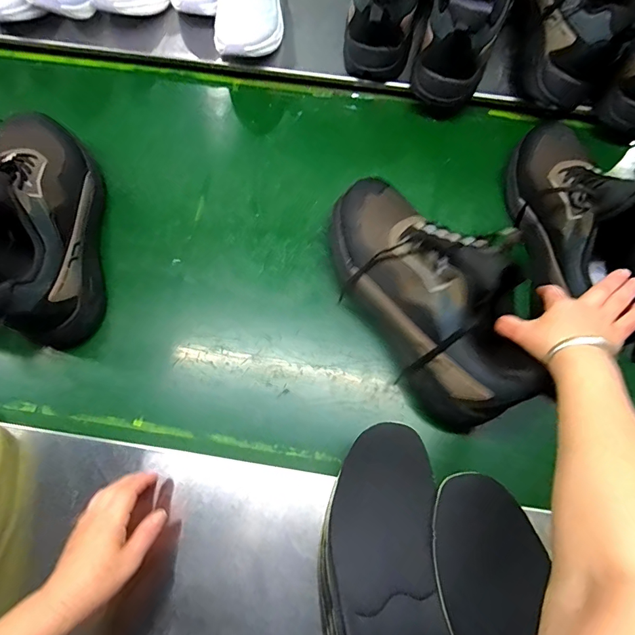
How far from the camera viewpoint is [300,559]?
435 millimetres

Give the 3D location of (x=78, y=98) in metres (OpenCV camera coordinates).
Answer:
(-0.411, -0.377, 0.706)

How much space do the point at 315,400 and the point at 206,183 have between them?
1.171ft

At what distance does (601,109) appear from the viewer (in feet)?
1.971

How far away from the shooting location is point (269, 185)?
0.610 metres

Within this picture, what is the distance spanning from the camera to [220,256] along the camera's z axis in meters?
0.578

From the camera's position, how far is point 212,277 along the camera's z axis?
57.0 centimetres

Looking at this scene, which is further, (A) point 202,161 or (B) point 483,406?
(A) point 202,161

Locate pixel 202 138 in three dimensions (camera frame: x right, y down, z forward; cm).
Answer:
(-17.8, -27.6, 63.3)

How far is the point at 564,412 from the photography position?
318 mm

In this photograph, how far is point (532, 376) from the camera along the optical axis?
0.389 metres

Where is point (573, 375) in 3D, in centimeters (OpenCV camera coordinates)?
(20.8, 4.7, 33.3)

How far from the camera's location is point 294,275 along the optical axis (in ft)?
1.863

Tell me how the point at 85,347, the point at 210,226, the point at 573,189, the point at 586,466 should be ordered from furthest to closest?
the point at 210,226, the point at 85,347, the point at 573,189, the point at 586,466

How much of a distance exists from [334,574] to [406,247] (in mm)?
334

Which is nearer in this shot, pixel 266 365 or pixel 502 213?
pixel 266 365

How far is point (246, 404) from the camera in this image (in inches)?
20.25

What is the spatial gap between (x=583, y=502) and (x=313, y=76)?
655 millimetres

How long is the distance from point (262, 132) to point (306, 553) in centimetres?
57.7

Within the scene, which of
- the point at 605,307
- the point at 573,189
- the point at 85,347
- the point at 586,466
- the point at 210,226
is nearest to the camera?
the point at 586,466

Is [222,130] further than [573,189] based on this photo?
Yes

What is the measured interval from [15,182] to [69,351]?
205 millimetres

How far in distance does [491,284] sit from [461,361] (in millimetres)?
87
